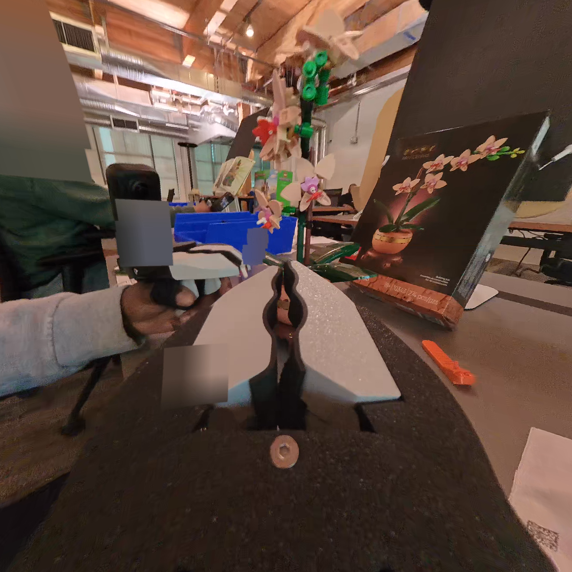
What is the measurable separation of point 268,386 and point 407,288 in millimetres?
305

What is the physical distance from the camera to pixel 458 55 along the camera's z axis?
402mm

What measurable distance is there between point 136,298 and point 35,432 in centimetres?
119.9

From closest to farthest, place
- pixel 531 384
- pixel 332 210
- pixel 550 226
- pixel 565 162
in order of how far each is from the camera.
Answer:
1. pixel 531 384
2. pixel 565 162
3. pixel 550 226
4. pixel 332 210

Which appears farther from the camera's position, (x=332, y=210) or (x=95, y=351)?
(x=332, y=210)

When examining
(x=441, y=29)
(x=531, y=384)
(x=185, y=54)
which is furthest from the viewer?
(x=185, y=54)

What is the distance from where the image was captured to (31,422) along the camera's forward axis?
3.168 ft

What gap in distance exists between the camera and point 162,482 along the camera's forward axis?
0.147 feet

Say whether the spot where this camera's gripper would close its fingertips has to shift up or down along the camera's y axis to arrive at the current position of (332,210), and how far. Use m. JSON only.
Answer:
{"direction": "up", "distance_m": 0.865}

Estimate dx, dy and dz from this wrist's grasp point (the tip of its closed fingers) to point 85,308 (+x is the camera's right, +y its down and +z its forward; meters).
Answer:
(-0.212, 0.034, 0.113)

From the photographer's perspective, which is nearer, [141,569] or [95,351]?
[141,569]

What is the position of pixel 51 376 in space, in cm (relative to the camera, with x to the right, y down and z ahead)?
(-24.7, 9.5, 25.3)

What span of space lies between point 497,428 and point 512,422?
0.016 meters

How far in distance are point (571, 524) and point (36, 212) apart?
3.624 ft

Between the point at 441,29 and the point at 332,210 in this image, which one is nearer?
the point at 441,29

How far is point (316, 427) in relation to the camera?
0.560ft

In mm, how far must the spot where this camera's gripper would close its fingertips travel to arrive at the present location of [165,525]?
116

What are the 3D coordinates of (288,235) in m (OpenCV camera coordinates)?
(0.007, -0.148, 0.705)

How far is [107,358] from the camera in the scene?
1.082 m

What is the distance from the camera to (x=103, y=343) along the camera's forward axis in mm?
255

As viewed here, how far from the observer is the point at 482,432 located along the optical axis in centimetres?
18.0

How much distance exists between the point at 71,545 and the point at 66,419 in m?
1.371

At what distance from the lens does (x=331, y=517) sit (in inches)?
1.62

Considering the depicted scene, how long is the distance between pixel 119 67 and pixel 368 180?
494.9 cm

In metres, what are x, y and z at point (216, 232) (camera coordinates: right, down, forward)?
(-0.158, -0.122, 0.544)

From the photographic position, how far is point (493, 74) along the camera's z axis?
363mm

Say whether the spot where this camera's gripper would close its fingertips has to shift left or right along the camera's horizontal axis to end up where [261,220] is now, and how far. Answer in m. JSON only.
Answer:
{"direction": "left", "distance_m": 0.023}
